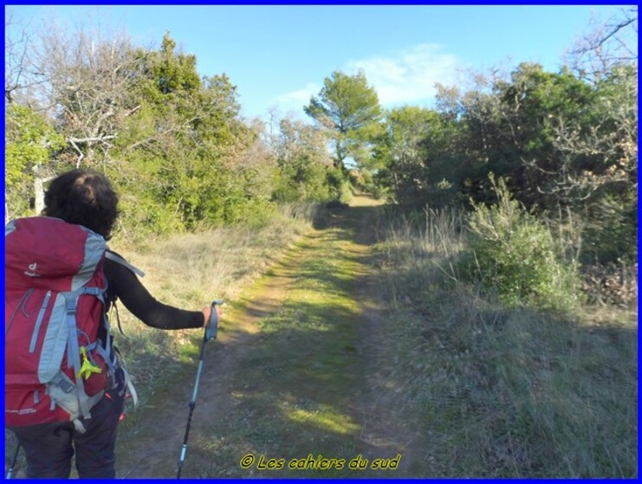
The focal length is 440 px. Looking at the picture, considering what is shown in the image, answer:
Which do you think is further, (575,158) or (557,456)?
(575,158)

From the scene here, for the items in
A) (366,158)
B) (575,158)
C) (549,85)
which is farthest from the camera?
(366,158)

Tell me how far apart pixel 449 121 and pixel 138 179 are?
1031cm

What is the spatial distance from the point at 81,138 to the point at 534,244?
1031 cm

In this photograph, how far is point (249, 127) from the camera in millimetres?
17469

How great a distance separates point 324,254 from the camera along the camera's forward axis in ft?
40.7

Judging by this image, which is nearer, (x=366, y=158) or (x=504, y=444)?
(x=504, y=444)

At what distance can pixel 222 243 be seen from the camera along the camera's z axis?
40.8ft

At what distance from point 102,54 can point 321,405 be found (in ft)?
37.2

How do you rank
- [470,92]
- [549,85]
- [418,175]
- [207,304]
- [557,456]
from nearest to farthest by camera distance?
1. [557,456]
2. [207,304]
3. [549,85]
4. [470,92]
5. [418,175]

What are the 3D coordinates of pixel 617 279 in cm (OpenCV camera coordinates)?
(383, 48, 563)

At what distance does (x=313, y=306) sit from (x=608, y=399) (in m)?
4.47

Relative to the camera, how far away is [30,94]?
32.3 feet

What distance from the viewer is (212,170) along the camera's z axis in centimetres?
1470

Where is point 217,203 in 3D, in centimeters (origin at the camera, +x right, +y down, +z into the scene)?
(-358, -133, 1515)

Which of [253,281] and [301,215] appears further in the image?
[301,215]

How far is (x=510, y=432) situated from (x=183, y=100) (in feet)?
43.7

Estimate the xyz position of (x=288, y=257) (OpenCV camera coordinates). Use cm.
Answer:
(-88, 43, 1202)

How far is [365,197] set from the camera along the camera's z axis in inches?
1607

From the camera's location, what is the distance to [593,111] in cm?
859

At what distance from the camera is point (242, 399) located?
422 cm

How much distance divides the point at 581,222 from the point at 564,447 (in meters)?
5.78

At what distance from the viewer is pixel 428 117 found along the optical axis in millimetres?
24297
